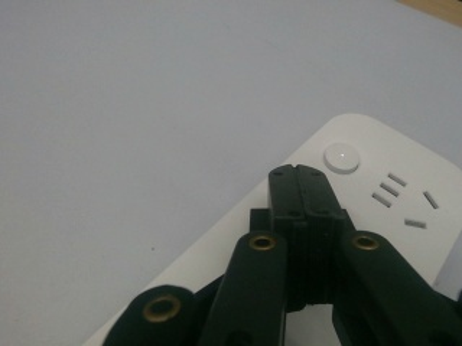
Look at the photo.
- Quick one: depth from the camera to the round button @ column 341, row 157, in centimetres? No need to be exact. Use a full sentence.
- In this image, the depth of the round button @ column 341, row 157 is roughly 13 centimetres.
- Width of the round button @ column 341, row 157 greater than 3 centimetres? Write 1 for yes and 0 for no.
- 0
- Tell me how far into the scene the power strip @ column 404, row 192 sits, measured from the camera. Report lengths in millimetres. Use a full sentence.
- From the viewpoint of this photo, the power strip @ column 404, row 192 is 125 millimetres away.
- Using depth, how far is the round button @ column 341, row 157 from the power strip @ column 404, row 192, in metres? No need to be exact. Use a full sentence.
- The distance of the round button @ column 341, row 157 from the power strip @ column 404, row 192 is about 0.03 metres.
